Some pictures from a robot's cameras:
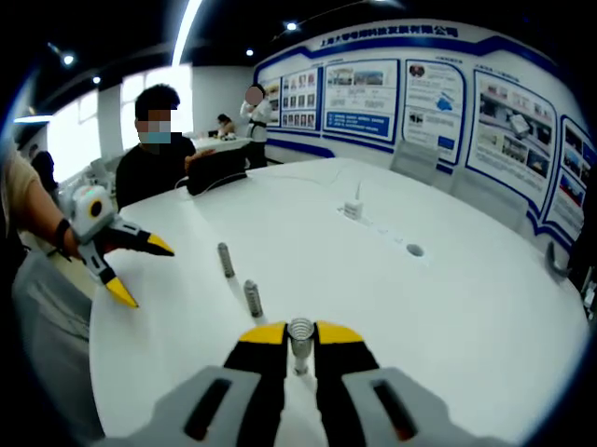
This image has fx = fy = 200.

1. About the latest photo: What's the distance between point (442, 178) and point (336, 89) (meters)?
About 1.804 meters
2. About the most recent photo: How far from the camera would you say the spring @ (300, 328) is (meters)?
About 0.109 meters
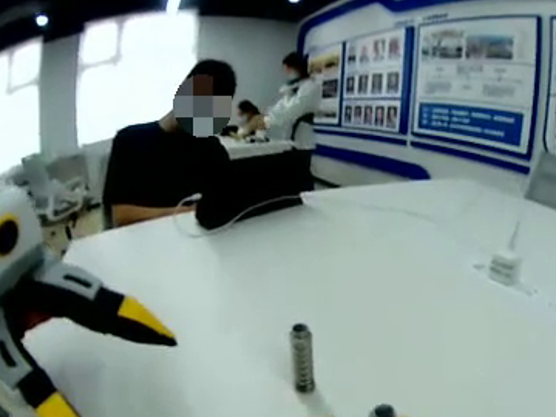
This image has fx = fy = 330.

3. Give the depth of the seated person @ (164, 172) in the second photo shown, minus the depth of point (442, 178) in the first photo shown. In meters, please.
-0.549 meters
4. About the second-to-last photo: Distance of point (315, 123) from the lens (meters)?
About 2.726 meters
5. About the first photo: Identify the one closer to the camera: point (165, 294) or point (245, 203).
Point (165, 294)
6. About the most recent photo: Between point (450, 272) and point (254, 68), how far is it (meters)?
About 4.777 meters
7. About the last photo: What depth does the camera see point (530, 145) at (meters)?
About 1.646 meters
